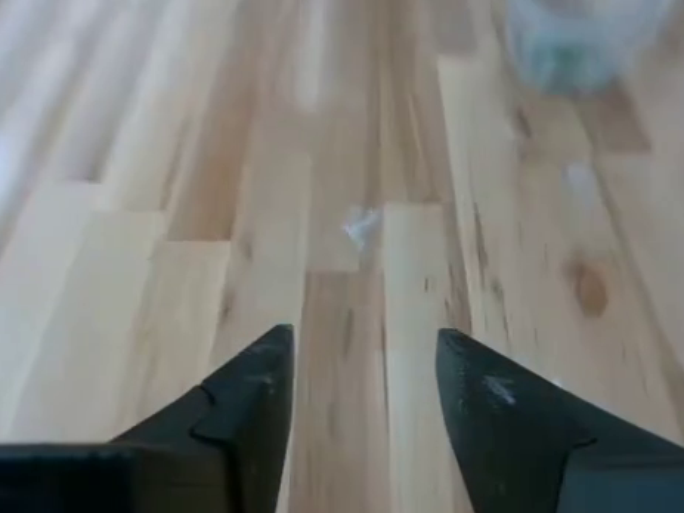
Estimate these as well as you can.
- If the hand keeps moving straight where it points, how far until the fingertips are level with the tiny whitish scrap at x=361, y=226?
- 17.7 cm
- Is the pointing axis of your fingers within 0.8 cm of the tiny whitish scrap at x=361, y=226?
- No
